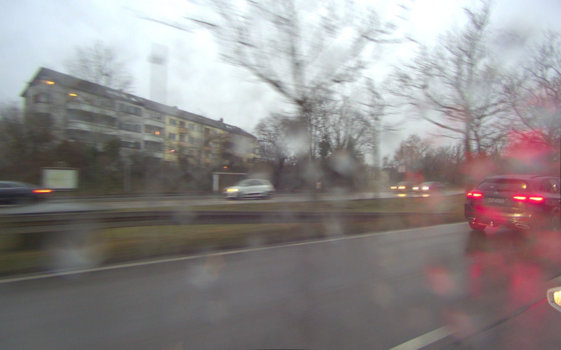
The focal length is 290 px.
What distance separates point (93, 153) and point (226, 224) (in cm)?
2823

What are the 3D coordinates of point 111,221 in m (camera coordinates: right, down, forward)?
(-3.36, 0.84, 5.66)

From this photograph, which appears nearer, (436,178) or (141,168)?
(141,168)

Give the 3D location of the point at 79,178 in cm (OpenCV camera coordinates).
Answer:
(-2078, 16, 2948)

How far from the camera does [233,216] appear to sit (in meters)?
6.98

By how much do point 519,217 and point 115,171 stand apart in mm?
35857

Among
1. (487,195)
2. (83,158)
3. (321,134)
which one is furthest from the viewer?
(321,134)

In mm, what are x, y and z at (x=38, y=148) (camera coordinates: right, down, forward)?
(-25229, -2866, 29710)

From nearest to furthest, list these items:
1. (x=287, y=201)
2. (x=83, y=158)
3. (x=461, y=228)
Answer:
(x=461, y=228) < (x=287, y=201) < (x=83, y=158)

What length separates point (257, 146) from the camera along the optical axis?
132 ft

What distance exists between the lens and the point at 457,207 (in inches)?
296

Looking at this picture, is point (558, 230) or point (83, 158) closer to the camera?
point (558, 230)

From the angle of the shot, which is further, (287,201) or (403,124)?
(403,124)

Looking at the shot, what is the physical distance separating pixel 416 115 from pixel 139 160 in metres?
29.8

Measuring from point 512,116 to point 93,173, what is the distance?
3772 cm

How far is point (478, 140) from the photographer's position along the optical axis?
76.5 ft

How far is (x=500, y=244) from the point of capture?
656cm

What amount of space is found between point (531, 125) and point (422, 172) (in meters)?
37.0

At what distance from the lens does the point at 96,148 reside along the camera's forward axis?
29.9 meters

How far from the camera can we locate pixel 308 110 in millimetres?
11675

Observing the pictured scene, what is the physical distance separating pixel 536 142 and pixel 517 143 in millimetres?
1625

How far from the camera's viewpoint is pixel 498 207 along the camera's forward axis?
22.1ft

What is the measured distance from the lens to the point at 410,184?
33.9 metres
